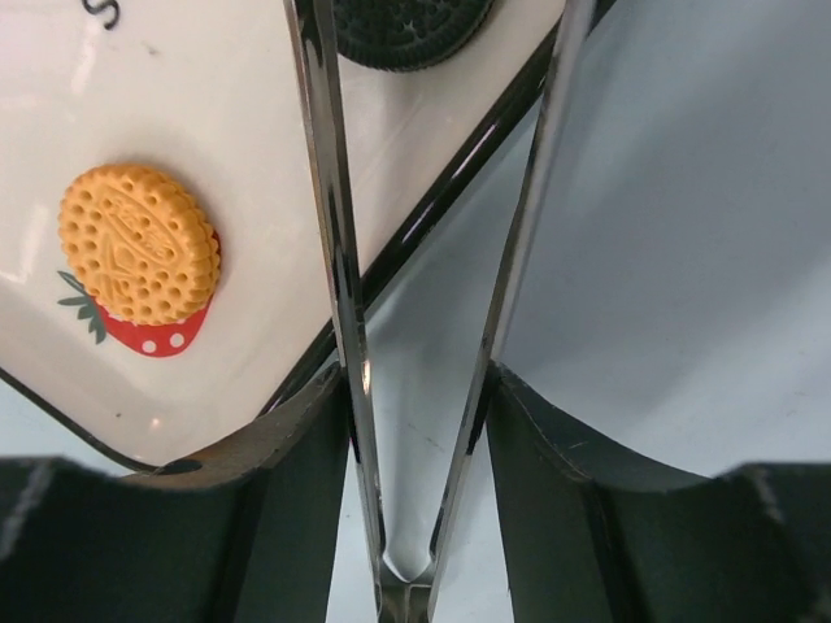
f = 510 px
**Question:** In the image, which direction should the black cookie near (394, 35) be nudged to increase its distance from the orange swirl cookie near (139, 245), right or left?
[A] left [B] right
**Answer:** [B] right

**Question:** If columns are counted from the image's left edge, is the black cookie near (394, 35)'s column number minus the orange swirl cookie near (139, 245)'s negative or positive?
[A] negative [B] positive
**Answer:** [B] positive

